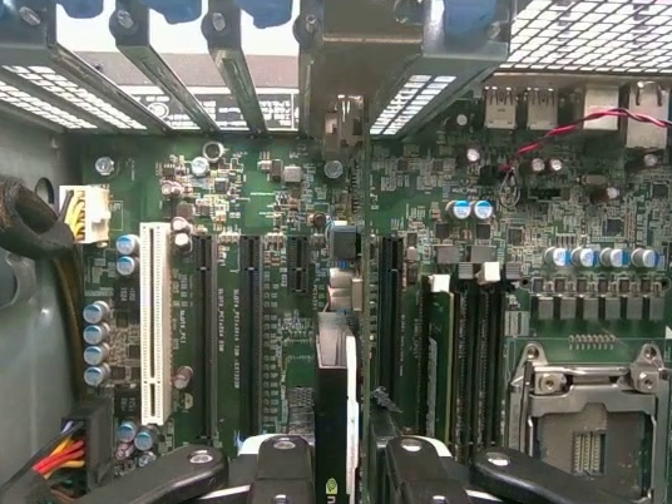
Input: I need the actual distance from the motherboard at pixel (253, 197) to the surface at (314, 257), not the on-screen one. In centimeters, please. No need to be exact.
Output: 4
Input: how far away is the surface at (211, 489) from the camera in this shot
In centimeters, please. No need to be exact.
Output: 9
Input: In three-dimensional space, how far apart are the surface at (641, 320) and the surface at (15, 132) (centimeters)? No need to be exact.
Output: 27
Input: which of the motherboard at pixel (253, 197) and the surface at (488, 50) does the camera see from farther away
Output: motherboard at pixel (253, 197)
Input: Need depth of the surface at (15, 132) from the camera. In centimeters, please. No need to be exact.
Output: 17
